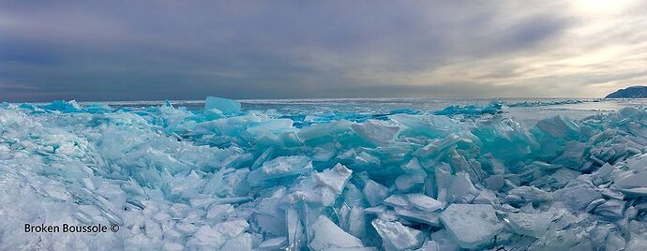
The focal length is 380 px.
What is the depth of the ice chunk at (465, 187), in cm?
335.1
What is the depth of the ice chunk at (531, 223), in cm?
259.6
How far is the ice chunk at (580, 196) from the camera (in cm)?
313.5
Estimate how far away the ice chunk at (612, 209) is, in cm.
281.2
